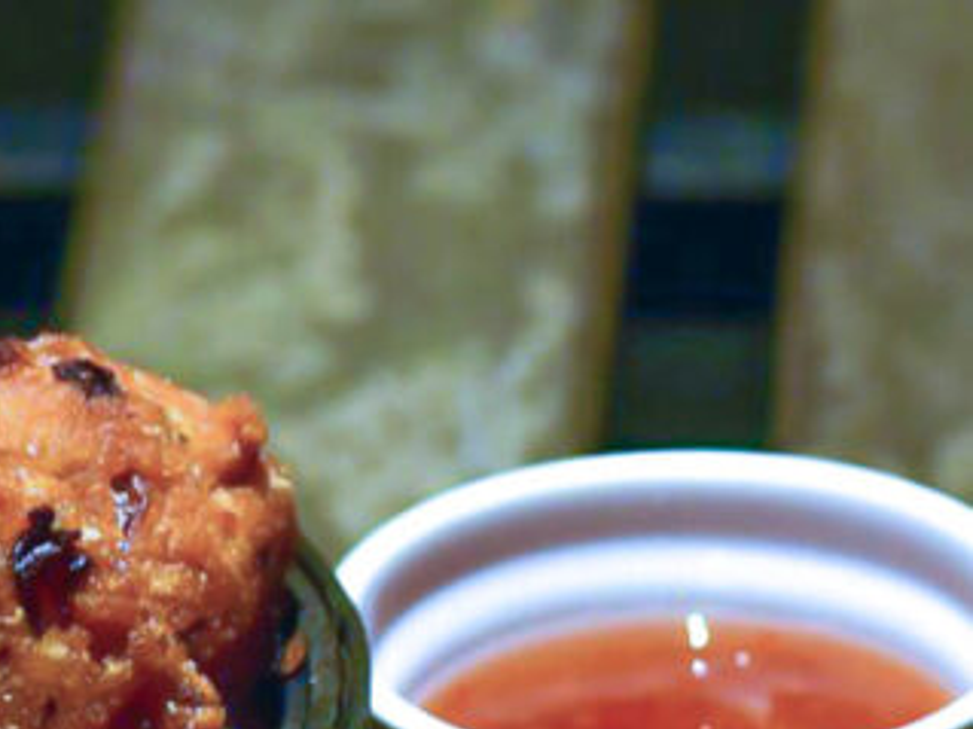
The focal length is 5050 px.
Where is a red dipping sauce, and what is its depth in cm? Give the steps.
Location: (690, 690)
Edge pixels: (422, 703), (947, 690)
Apparent size = sqrt((947 - 422)**2 + (703 - 690)**2) = 525 px
Actual size ~ 5.7 cm
Distance = focal length * actual size / apparent size = 5050 * 5.7 / 525 = 54.8 cm
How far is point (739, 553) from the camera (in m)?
0.562
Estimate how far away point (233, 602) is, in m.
0.504
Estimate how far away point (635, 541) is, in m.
0.564
